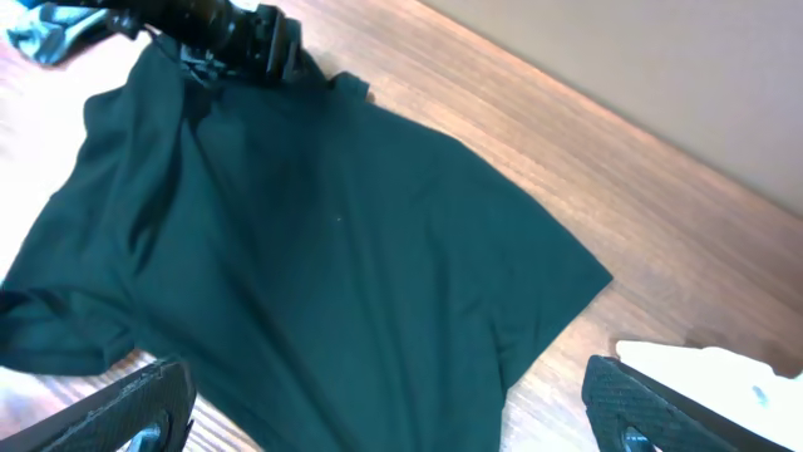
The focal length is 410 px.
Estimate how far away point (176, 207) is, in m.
0.420
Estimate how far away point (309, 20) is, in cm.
54.0
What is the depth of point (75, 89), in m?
0.462
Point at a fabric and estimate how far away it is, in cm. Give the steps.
Location: (280, 237)
Edges: (62, 187), (550, 342)
Apparent size = √((550 − 62)² + (342 − 187)²) = 512 px
True size ≈ 52.6 cm
Depth = focal length × true size ÷ apparent size = 410 × 52.6 ÷ 512 = 42.1 cm
